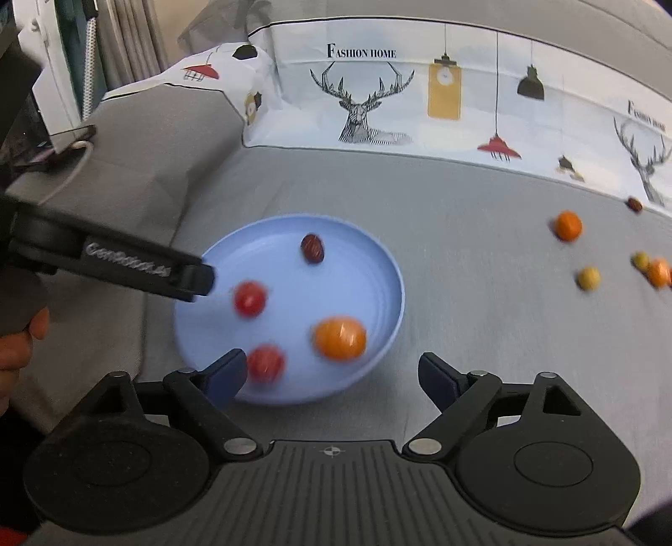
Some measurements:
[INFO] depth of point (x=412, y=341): 247mm
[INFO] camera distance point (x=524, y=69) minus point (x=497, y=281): 110mm
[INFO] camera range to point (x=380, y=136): 490mm
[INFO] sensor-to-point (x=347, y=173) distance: 423mm
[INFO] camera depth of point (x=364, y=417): 209mm
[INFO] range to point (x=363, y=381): 227mm
